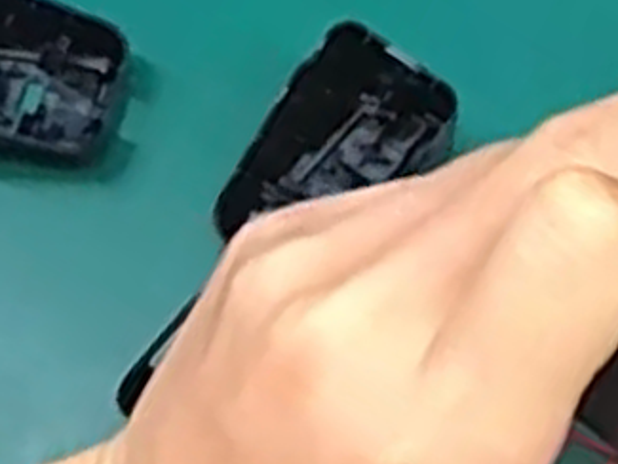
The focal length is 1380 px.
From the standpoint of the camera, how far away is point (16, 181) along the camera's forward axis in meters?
0.43

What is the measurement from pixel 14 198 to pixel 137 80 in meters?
0.05

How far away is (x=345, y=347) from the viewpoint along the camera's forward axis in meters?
0.20

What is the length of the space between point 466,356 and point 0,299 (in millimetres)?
254

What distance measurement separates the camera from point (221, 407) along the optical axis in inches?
8.72

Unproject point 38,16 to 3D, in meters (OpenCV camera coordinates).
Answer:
(-0.081, -0.065, 0.426)

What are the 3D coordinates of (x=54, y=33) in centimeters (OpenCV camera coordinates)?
(-7.7, -6.0, 42.8)

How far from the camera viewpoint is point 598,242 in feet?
0.59

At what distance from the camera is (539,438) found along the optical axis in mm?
193

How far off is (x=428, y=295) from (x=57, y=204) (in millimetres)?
241

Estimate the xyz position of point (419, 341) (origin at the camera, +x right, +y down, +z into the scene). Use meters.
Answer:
(0.016, 0.016, 0.198)

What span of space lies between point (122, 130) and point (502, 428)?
0.26 metres

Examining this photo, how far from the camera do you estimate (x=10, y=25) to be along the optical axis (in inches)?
16.78

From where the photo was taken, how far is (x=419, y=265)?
20.6 cm

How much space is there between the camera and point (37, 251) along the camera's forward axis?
42.0cm

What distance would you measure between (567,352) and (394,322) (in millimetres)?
27

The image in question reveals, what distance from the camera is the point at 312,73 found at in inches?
15.23
